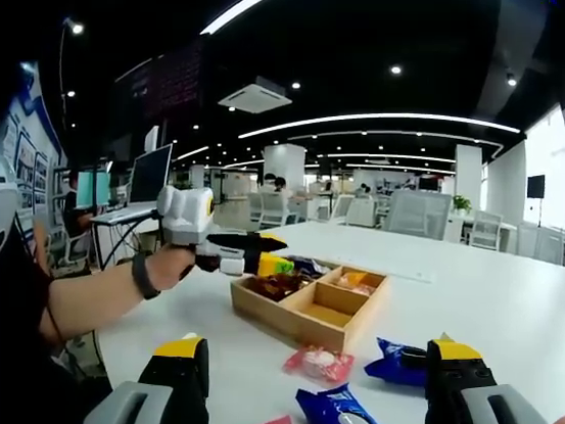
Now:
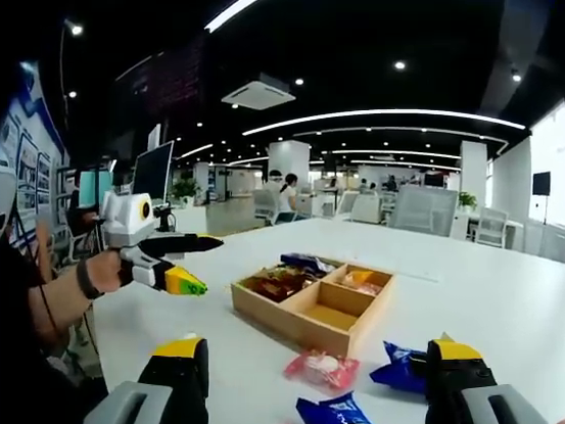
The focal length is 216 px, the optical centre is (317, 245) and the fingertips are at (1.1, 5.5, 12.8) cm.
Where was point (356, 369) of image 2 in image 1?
[351, 363]
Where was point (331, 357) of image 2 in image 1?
[327, 352]
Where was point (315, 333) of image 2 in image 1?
[311, 330]
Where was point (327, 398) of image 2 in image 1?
[325, 390]
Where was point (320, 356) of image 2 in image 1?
[317, 351]
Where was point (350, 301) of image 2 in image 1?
[345, 301]
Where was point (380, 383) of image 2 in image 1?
[374, 377]
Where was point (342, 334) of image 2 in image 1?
[338, 331]
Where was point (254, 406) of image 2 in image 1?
[256, 398]
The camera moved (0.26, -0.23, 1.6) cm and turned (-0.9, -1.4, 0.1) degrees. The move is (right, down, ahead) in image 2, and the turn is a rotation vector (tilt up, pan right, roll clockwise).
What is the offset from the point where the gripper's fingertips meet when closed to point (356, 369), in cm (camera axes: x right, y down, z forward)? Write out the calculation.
Match in image 1: (351, 363)
Lens distortion: too large to triangulate
Depth ≈ 20.6 cm
Right of the camera ≈ 4.2 cm
Down from the camera ≈ 13.7 cm
From the fingertips = (right, down, depth) − fingertips = (4.2, 13.7, 20.6) − (1.1, 5.5, 12.8) = (3.1, 8.2, 7.8) cm
Would the fingertips close on that exact spot? no
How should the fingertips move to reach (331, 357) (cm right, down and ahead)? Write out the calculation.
Match in image 1: (327, 352)
Lens distortion: too large to triangulate
Depth ≈ 21.3 cm
Right of the camera ≈ 1.5 cm
Down from the camera ≈ 12.3 cm
From the fingertips = (right, down, depth) − fingertips = (1.5, 12.3, 21.3) − (1.1, 5.5, 12.8) = (0.4, 6.8, 8.5) cm
Would the fingertips close on that exact spot? no
